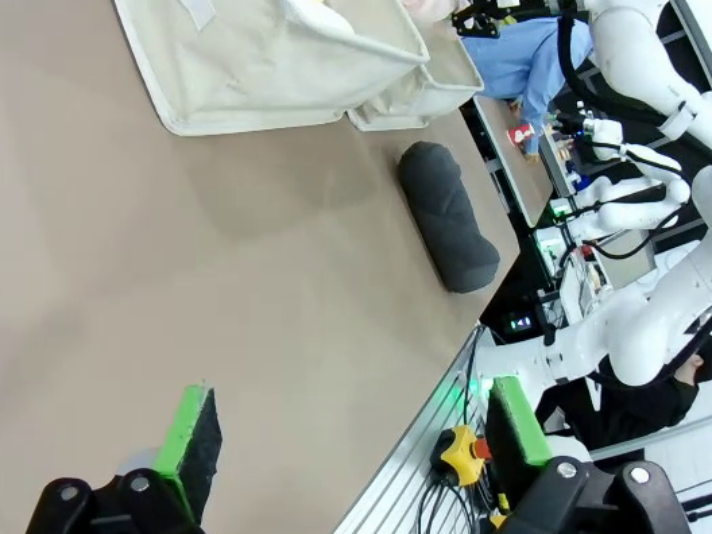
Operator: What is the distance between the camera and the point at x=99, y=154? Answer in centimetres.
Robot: 28.3 cm.
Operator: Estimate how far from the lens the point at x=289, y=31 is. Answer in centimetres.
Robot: 28.9 cm.
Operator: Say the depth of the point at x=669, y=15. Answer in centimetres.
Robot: 326.6 cm.
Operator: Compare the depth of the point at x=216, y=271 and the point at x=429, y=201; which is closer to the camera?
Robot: The point at x=216, y=271.
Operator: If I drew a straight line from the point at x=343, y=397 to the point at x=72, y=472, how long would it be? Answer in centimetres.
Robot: 24.3 cm.
